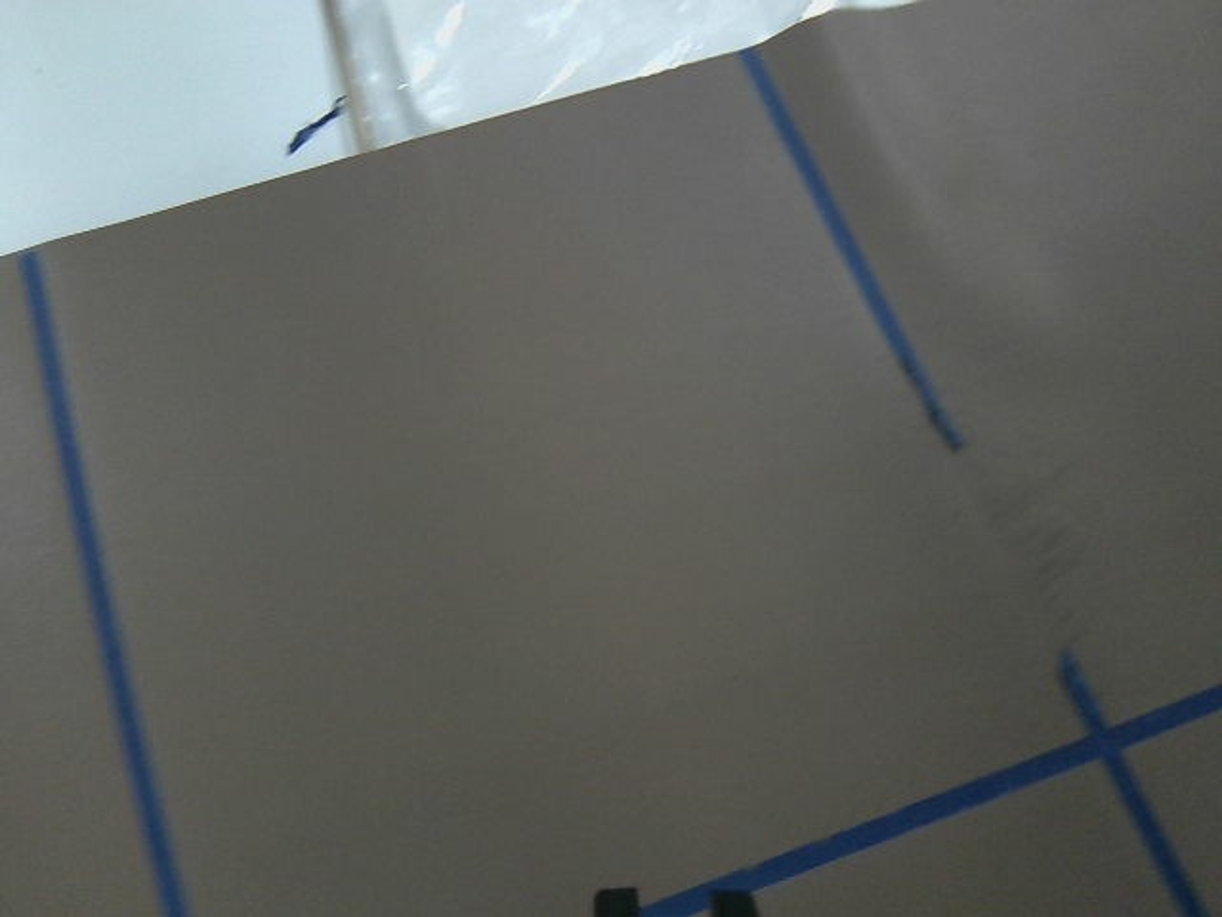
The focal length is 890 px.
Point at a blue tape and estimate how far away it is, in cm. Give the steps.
Position in the image: (804, 157)
Edge pixels: (746, 51), (956, 450)
Size in the image = √((956 − 746)² + (450 − 51)²) = 451 px
True size ≈ 23.7 cm
Depth = focal length × true size / size in the image = 890 × 23.7 / 451 = 46.8 cm
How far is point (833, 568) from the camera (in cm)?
40.9
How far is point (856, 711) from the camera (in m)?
0.394
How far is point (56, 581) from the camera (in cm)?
40.9
